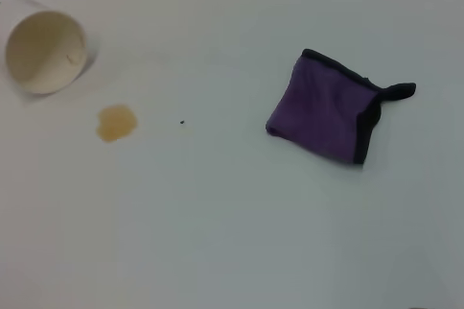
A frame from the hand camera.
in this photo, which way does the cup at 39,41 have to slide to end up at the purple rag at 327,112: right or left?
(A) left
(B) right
B
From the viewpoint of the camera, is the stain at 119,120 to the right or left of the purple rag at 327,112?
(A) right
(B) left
B
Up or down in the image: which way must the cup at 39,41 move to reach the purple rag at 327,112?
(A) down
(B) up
A
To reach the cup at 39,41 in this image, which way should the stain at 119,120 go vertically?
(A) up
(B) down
A
